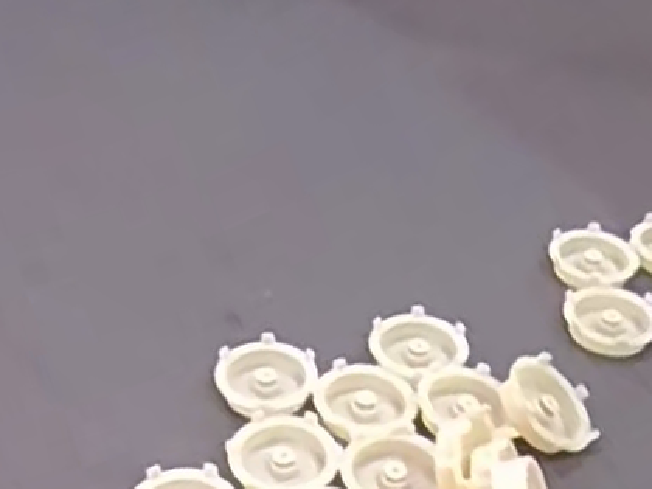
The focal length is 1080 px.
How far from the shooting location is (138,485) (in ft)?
1.806

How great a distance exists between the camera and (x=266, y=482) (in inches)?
22.37

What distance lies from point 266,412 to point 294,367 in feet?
0.147

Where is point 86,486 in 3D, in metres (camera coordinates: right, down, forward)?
(-0.128, 0.129, 0.566)

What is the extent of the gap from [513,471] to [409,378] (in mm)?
106

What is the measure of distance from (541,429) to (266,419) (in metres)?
0.151

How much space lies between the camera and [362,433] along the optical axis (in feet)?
1.935

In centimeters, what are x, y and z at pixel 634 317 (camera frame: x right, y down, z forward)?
(19.5, 4.7, 69.6)

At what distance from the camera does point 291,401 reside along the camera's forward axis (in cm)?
61.5

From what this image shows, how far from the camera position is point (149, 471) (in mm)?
556

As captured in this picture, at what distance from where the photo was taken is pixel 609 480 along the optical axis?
588mm

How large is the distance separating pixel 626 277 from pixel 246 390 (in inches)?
10.76

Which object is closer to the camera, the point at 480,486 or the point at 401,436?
the point at 480,486

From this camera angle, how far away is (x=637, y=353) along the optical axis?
67.8 cm

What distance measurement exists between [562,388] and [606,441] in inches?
1.47

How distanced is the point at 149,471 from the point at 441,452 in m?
0.151

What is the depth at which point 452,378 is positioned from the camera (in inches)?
24.87

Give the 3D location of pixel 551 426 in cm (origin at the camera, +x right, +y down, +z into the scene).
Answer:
(12.4, 10.0, 60.1)

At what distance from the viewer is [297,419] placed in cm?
60.0
